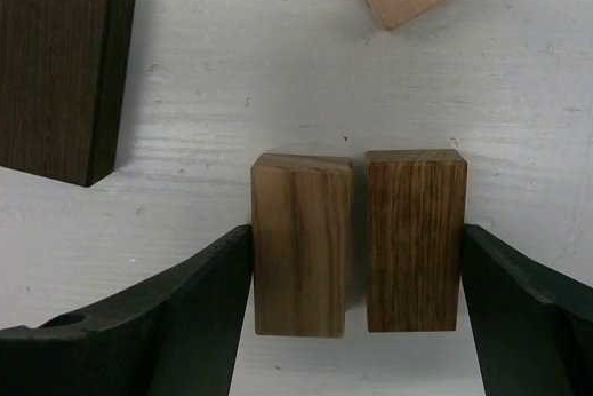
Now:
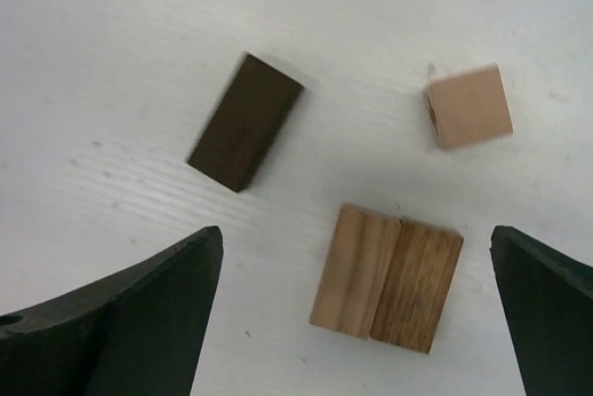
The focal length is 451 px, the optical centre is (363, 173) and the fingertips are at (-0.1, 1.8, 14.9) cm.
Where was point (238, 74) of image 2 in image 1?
out of view
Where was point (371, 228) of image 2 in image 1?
[305, 186]
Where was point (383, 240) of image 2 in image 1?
[328, 200]
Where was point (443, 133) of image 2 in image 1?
[376, 3]
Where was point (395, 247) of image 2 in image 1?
[357, 204]
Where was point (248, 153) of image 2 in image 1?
[78, 122]
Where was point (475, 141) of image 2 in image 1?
[436, 3]
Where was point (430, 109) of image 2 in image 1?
out of view
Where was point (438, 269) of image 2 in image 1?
[439, 216]
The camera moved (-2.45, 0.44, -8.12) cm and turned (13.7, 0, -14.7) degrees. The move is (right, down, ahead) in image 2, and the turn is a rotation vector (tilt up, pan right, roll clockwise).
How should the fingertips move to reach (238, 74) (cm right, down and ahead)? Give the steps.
Same point in image 1: out of view, so can't triangulate
Estimated depth ≈ 20.4 cm
Right of the camera = (x − centre x) × depth / focal length = (238 − 363) × 20.4 / 451 = -5.7 cm
Down from the camera = (y − centre y) × depth / focal length = (74 − 173) × 20.4 / 451 = -4.5 cm
Offset = (right, down, depth) − fingertips = (-5.7, -4.5, 20.4) − (-0.1, 1.8, 14.9) = (-5.6, -6.3, 5.5) cm
Between the fingers? no
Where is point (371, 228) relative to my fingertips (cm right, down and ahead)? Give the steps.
Same point in image 1: (305, 186)
Lens distortion: small
Corrected for the turn = (305, 186) rotated by (-13.7, 0, 14.7) degrees = (288, 280)
Shift in x = 288 − 371 = -83 px
Pixels from centre = 288 − 363 = -75 px
Depth = (focal length × move right − pixels from centre × move ahead) / shift = (451 × (-2.45) − (-75) × (-8.12)) / (-83) = (-1104.95 − 609) / (-83) = -1713.95 / (-83) = 20.7 cm
Right of the camera = (x − centre x) × depth / focal length = (371 − 363) × 20.7 / 451 = 0.4 cm
Down from the camera = (y − centre y) × depth / focal length = (228 − 173) × 20.7 / 451 = 2.5 cm
Offset = (right, down, depth) − fingertips = (0.4, 2.5, 20.7) − (-0.1, 1.8, 14.9) = (0.5, 0.7, 5.8) cm
Between the fingers? no
